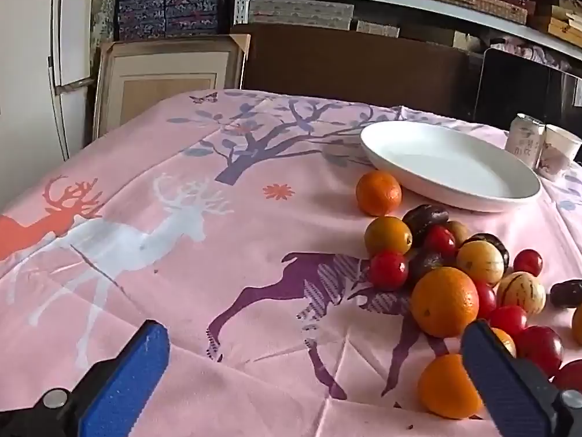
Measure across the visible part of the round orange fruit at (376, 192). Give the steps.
True size ≈ 4.3 cm
Edge pixels: (356, 198), (400, 187)
Apparent size = sqrt((400 - 356)^2 + (198 - 187)^2) = 45 px
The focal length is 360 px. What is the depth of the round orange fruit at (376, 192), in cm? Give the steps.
Distance = focal length * true size / apparent size = 360 * 4.3 / 45 = 34.4 cm
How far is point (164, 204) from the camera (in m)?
0.313
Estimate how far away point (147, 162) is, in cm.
38.0
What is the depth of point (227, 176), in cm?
37.6
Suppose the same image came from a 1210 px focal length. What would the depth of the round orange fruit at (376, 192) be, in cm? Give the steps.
Distance = focal length * true size / apparent size = 1210 * 4.3 / 45 = 115.6 cm
